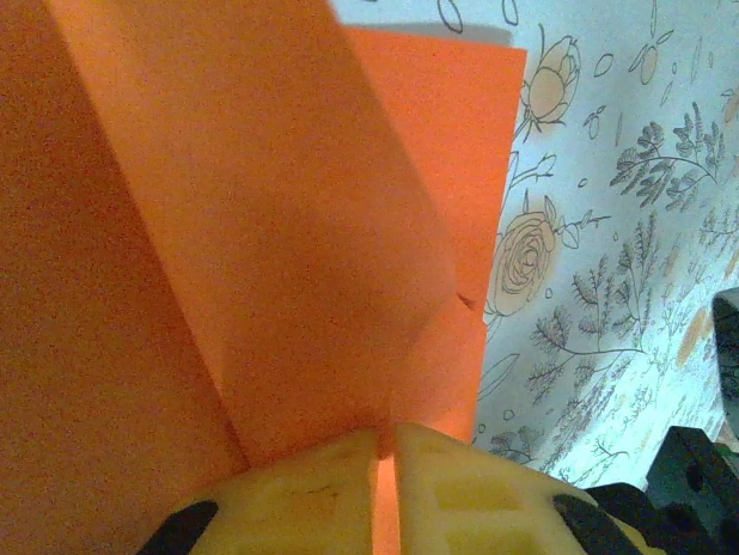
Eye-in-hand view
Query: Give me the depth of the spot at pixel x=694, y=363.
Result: 0.301 meters
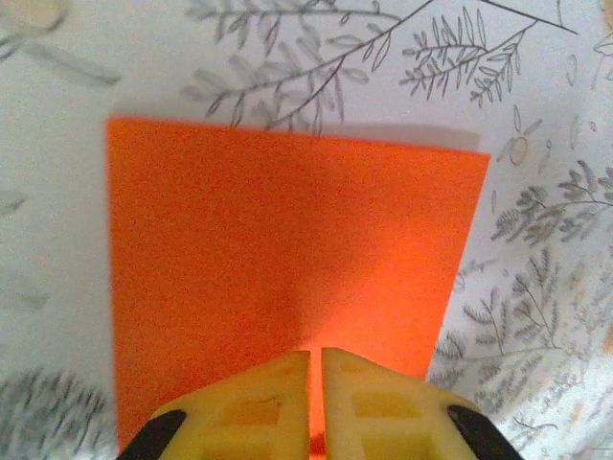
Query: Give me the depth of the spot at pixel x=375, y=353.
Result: 0.118 meters
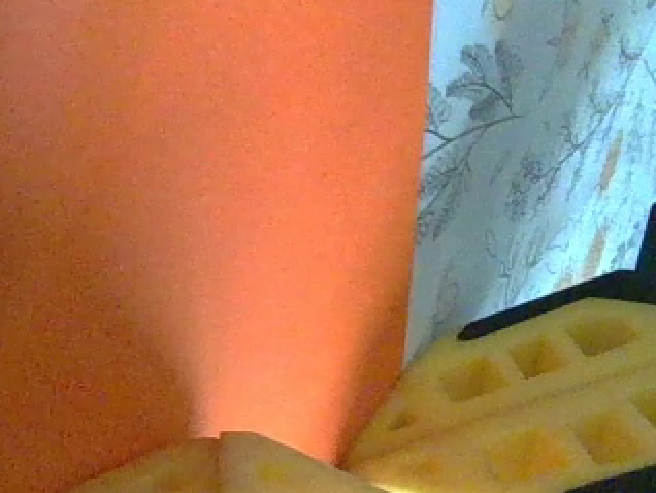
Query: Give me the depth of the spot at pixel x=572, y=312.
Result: 0.156 meters
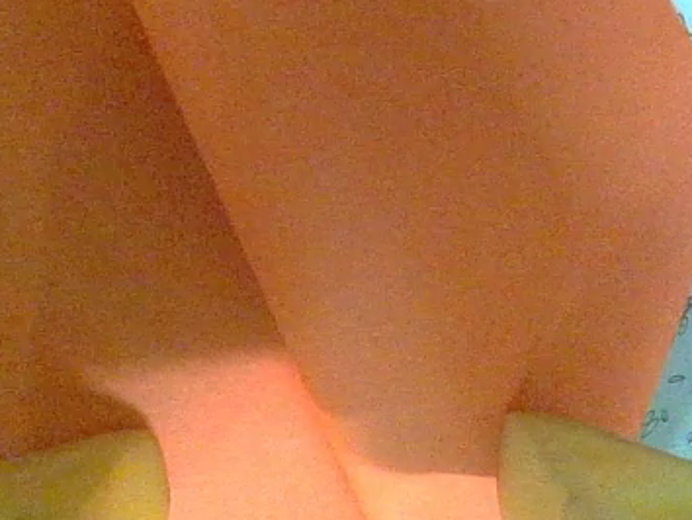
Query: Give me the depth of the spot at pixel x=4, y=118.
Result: 0.067 meters
